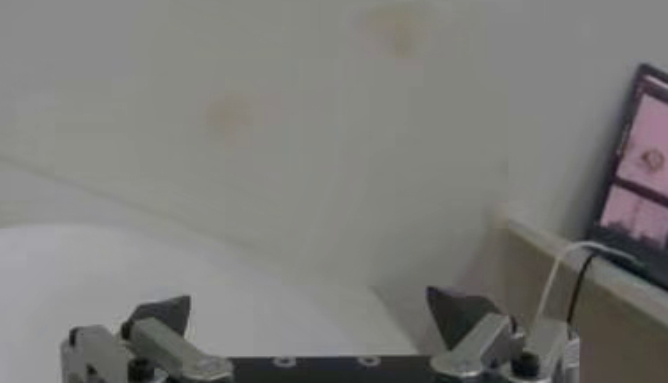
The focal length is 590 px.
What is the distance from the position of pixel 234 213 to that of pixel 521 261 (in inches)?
16.02

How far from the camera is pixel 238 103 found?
27.12 inches

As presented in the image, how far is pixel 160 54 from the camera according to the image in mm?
652

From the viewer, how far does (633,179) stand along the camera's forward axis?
33.09 inches

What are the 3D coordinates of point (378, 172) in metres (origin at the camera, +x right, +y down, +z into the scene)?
(0.055, -0.025, 0.760)

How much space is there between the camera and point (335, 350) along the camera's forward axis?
518 millimetres

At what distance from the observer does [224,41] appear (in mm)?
669

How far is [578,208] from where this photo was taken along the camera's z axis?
0.855m

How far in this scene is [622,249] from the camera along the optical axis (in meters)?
0.840

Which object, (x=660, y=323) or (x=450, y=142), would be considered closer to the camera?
(x=660, y=323)

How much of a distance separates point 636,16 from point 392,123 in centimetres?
37.6

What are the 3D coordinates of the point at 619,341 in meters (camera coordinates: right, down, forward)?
(0.356, 0.187, 0.768)

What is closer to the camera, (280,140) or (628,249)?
(280,140)

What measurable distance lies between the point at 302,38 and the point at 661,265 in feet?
1.856

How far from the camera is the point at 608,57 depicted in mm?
819

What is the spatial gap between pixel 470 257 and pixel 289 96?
340 mm

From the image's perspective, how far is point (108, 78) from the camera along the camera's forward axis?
0.641 metres

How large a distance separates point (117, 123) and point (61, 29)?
120 millimetres

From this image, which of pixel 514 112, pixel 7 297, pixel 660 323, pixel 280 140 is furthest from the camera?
pixel 514 112

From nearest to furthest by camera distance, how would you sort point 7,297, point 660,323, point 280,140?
point 7,297, point 660,323, point 280,140

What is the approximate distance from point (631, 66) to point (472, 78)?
0.794ft

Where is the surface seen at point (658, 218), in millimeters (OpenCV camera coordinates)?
(453, 37, 856)

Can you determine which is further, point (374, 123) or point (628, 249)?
point (628, 249)
